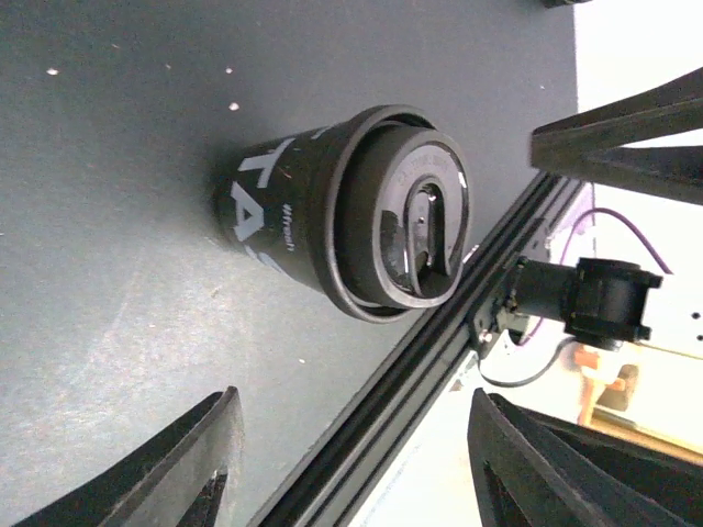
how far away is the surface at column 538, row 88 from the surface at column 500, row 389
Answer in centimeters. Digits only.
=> 36
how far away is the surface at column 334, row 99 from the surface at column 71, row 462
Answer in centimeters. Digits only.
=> 24
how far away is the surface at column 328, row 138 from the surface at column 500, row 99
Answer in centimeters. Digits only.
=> 33
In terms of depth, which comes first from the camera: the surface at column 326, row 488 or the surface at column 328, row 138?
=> surface at column 328, row 138
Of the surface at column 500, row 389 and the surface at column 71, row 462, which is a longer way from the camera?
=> surface at column 500, row 389
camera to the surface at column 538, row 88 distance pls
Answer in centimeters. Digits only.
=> 49
